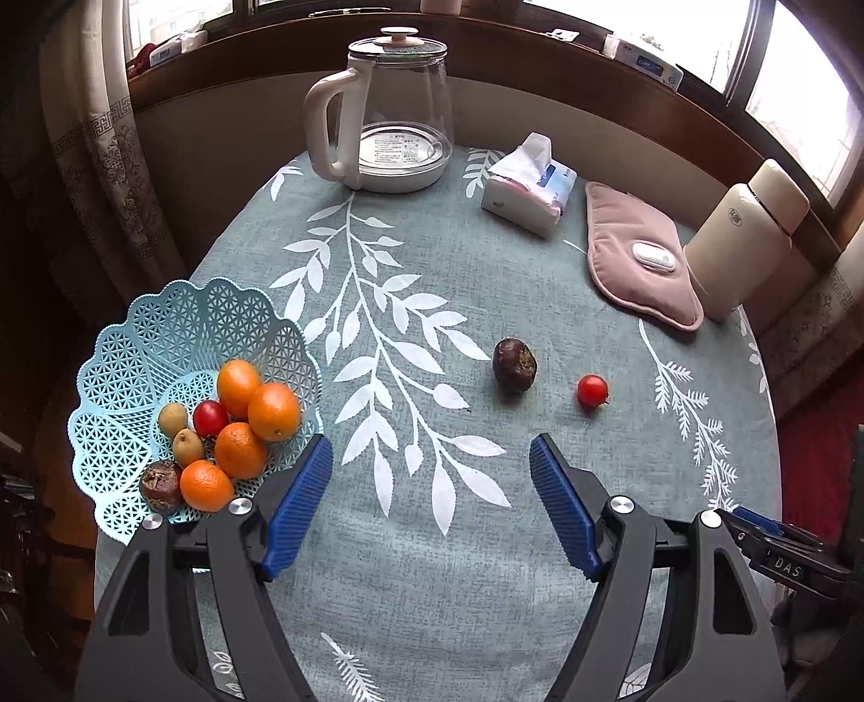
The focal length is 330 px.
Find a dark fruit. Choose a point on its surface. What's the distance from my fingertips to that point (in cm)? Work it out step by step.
Where the fingertips would meet: at (428, 440), depth ≈ 13.1 cm
Dark fruit: at (513, 365), depth ≈ 24.7 cm
Forward = object depth - fingertip depth = 24.7 - 13.1 = 11.6 cm
Right of the fingertips ≈ 6.5 cm
Down from the fingertips ≈ -2.6 cm
Total distance = √(forward² + right² + down²) = √(11.6² + 6.5² + (-2.6)²) = 13.5 cm
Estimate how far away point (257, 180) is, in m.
0.629
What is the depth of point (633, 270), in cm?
31.8
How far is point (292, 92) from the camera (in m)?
0.441
